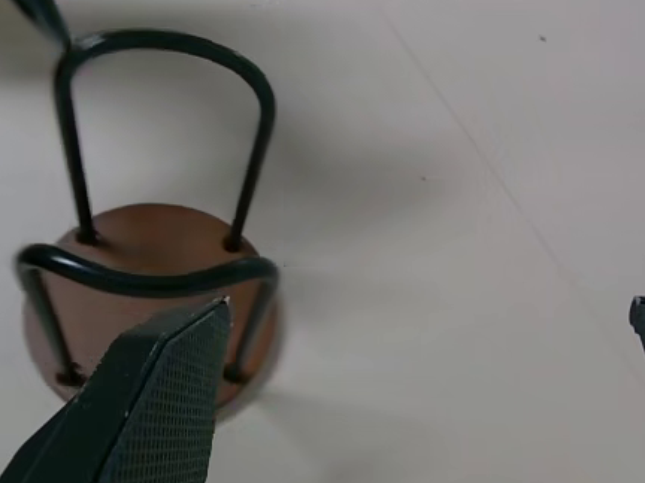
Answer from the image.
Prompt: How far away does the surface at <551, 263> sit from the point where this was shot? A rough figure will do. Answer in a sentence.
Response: The picture puts the surface at <551, 263> at a depth of 334 millimetres.

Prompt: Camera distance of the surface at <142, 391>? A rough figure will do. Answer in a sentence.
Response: The distance from the camera to the surface at <142, 391> is 70 millimetres.

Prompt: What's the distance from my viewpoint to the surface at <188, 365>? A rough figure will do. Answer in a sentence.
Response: Looking through the camera, the surface at <188, 365> is about 85 millimetres away.

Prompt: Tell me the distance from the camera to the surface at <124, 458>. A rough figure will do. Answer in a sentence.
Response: The distance from the camera to the surface at <124, 458> is 65 millimetres.

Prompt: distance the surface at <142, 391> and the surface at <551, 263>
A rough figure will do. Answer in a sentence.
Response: A string stretched from the surface at <142, 391> to the surface at <551, 263> would measure 306 millimetres.

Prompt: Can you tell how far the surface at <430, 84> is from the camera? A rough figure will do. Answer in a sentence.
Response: The surface at <430, 84> is at a depth of 381 millimetres.

